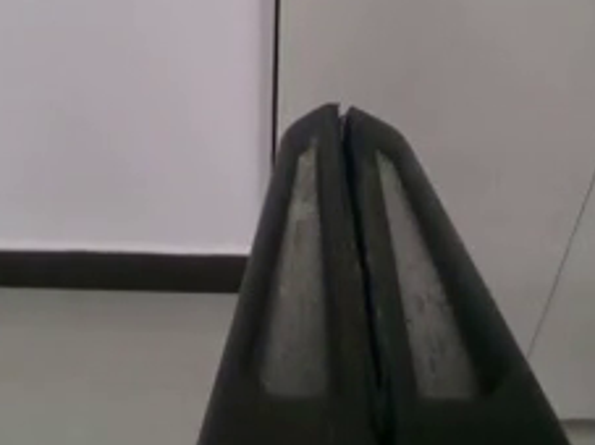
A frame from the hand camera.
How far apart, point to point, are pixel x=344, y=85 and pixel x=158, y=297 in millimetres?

614

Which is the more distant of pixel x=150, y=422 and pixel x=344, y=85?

pixel x=150, y=422

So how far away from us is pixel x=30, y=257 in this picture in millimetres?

1046

